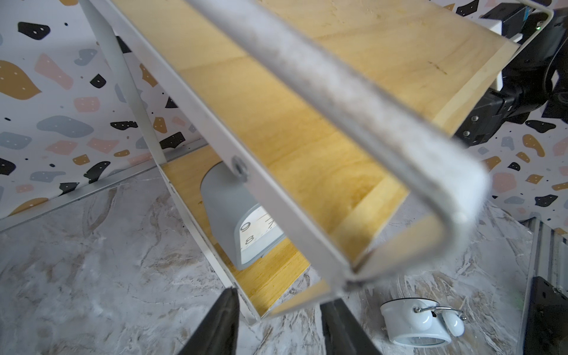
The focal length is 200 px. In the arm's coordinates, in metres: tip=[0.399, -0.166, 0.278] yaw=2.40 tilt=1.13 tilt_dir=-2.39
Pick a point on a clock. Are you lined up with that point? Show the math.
Clock: pixel (247, 233)
Spot straight below the gripper: (281, 297)
Error right in the picture ≈ -0.019 m
Error up in the picture ≈ 0.045 m
Picture right, in the arm's axes = (cos(yaw), sin(yaw)) = (cos(2.40), sin(2.40)) = (-0.737, 0.675)
Picture up, in the arm's axes = (-sin(yaw), cos(yaw)) = (-0.675, -0.737)
Move = error right × picture right + error up × picture up = -0.019 × (-0.737, 0.675) + 0.045 × (-0.675, -0.737) = (-0.016, -0.046) m
Target = tip + move = (0.399, -0.166) + (-0.016, -0.046) = (0.383, -0.212) m
Length of the move = √((-0.016)² + (-0.046)²) = 0.049 m
Lined up (within 0.02 m)? 0.049 ≥ 0.02, so no
